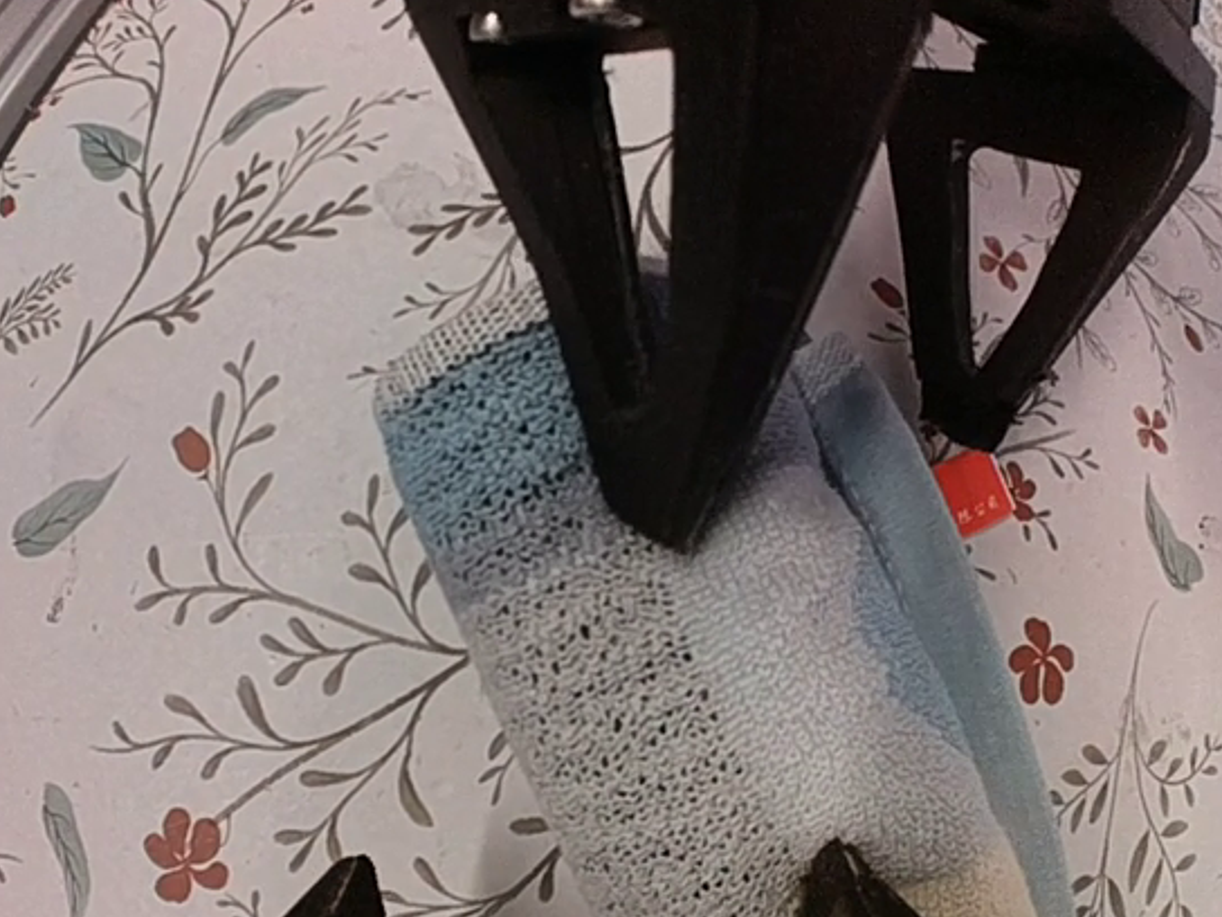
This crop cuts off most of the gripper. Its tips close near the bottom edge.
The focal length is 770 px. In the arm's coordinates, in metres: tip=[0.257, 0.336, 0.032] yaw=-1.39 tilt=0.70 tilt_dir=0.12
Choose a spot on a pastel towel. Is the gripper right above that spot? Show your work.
Pastel towel: at (722, 709)
Going straight down, the gripper lands at: (593, 892)
Gap right in the image ≈ 0.016 m
Gap up in the image ≈ 0.025 m
Image right, in the arm's axes = (cos(yaw), sin(yaw)) = (cos(-1.39), sin(-1.39)) = (0.180, -0.984)
Image up, in the arm's axes = (-sin(yaw), cos(yaw)) = (0.984, 0.180)
Move = gap right × image right + gap up × image up = 0.016 × (0.180, -0.984) + 0.025 × (0.984, 0.180) = (0.027, -0.011) m
New position = tip + move = (0.257, 0.336) + (0.027, -0.011) = (0.284, 0.325) m
Distance to move = √(0.027² + (-0.011)²) = 0.029 m
Lined up (within 0.02 m)? 0.029 ≥ 0.02, so no
